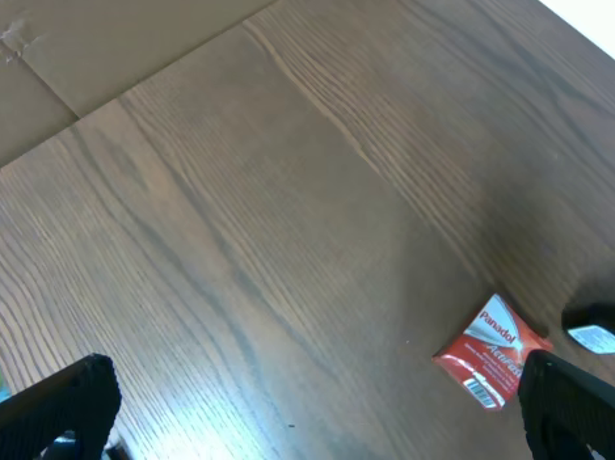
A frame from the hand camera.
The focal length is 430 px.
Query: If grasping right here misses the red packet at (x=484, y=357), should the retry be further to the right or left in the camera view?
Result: Right.
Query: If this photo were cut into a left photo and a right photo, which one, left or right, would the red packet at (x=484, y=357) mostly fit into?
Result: Right.
